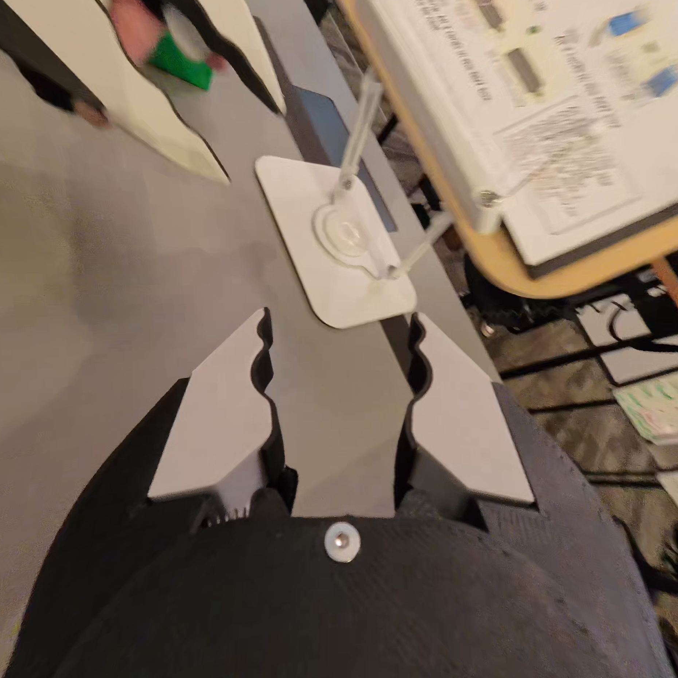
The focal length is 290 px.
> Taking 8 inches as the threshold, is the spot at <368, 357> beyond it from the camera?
yes
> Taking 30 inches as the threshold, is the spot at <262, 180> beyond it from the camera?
no
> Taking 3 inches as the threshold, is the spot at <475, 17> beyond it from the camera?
yes
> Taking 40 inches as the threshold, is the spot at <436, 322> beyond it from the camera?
no
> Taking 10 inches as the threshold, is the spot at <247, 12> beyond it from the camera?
no
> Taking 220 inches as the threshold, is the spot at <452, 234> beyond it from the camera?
no
